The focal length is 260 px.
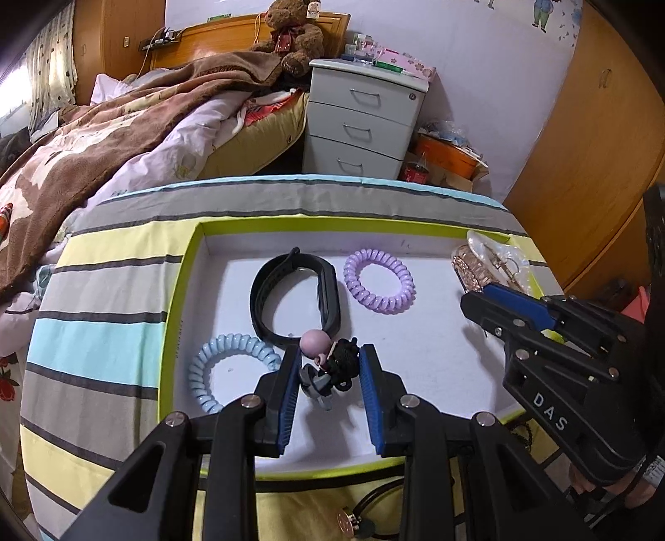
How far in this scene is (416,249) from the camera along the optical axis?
0.207 metres

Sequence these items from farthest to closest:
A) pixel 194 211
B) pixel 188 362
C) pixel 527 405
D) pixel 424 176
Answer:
pixel 424 176, pixel 194 211, pixel 188 362, pixel 527 405

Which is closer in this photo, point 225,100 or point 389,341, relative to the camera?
point 389,341

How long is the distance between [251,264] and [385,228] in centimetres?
10.3

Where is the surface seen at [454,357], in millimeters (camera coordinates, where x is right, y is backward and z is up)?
(88, -160, -50)

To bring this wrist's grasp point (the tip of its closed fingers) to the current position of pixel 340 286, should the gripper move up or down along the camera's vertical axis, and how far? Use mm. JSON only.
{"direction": "up", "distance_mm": 35}

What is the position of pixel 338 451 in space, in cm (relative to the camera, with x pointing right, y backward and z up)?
(0.5, -11.8, -8.9)

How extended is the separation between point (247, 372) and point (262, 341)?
20 millimetres

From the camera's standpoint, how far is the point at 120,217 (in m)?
0.195

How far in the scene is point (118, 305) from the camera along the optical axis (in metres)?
0.144

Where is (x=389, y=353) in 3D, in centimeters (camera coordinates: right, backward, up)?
(3.9, -15.6, -4.3)

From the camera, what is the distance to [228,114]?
558mm

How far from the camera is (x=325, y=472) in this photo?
87 mm

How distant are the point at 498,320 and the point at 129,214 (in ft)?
1.059

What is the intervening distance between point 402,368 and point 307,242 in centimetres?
10.9

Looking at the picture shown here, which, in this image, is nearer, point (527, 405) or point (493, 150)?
point (527, 405)

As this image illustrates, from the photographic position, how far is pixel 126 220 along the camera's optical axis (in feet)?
0.634

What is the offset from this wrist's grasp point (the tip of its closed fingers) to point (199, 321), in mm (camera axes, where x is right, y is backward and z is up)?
(-81, -16, 13)

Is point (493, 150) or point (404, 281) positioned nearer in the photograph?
point (404, 281)

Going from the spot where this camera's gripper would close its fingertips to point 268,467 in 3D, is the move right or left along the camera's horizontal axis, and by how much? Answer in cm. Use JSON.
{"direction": "left", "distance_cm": 3.1}

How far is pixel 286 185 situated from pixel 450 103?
1191 millimetres

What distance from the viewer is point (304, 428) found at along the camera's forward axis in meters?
0.123

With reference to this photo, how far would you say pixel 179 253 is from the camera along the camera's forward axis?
0.178 metres

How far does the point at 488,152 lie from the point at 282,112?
103.5cm

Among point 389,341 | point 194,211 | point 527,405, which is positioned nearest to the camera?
point 527,405

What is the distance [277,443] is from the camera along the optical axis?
0.205 feet

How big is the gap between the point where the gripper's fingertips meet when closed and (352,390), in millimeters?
30
